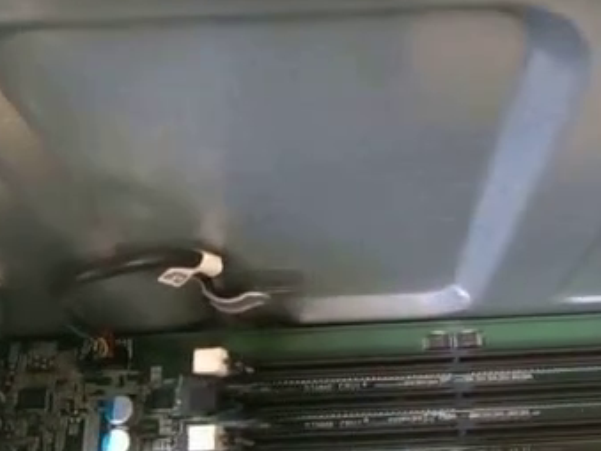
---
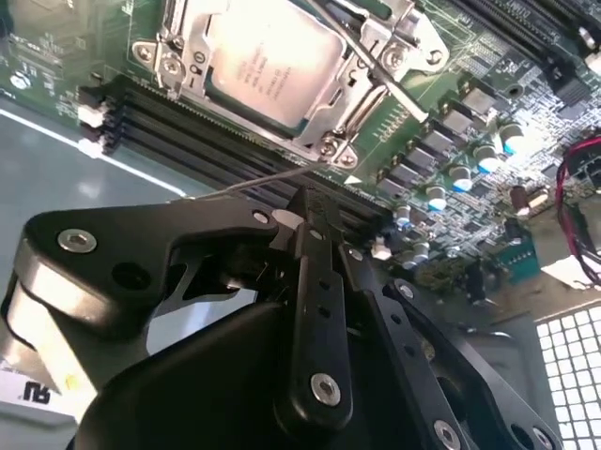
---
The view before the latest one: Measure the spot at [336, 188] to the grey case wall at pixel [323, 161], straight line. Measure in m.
0.011 metres
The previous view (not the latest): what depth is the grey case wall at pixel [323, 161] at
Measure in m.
0.130 metres
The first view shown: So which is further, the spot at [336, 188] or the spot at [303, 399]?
the spot at [303, 399]
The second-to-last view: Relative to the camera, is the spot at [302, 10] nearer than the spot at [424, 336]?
yes
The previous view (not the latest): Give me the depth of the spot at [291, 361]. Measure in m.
0.201 metres
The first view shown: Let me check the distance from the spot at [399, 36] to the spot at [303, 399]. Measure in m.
0.125 metres
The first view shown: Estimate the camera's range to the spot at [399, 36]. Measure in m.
0.096 metres
